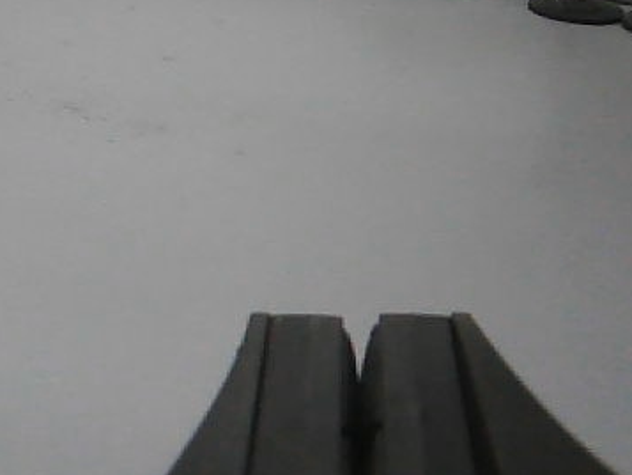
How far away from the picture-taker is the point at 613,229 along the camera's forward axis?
6.632 ft

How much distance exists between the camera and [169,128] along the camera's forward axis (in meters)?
2.368

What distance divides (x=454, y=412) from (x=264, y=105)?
248.1 centimetres

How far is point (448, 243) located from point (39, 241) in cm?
85.6

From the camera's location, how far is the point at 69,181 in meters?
2.084

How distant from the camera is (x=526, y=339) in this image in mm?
1647

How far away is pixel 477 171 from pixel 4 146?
118.6 cm

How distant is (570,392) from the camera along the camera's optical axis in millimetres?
1526

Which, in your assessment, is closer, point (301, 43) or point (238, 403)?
point (238, 403)

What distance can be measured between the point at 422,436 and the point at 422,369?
0.039 feet

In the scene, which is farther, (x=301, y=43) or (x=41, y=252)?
(x=301, y=43)

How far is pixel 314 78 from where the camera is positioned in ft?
9.056

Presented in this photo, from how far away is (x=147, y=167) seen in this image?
2.167 m

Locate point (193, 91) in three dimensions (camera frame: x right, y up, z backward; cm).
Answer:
(-36.3, 43.6, -261.7)

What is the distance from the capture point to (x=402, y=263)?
1.847 metres

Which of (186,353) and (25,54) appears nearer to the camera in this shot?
(186,353)

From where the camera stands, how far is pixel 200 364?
5.042 ft

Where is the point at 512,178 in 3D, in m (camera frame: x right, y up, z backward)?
(0.504, 0.151, -2.230)

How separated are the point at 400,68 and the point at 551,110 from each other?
0.533 metres

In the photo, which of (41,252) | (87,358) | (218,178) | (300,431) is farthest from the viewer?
(218,178)

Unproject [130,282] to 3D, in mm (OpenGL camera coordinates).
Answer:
(-356, -84, -1739)

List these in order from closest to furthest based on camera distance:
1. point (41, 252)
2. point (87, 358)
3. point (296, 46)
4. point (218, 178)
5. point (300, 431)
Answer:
point (300, 431), point (87, 358), point (41, 252), point (218, 178), point (296, 46)

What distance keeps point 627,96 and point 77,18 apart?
75.69 inches
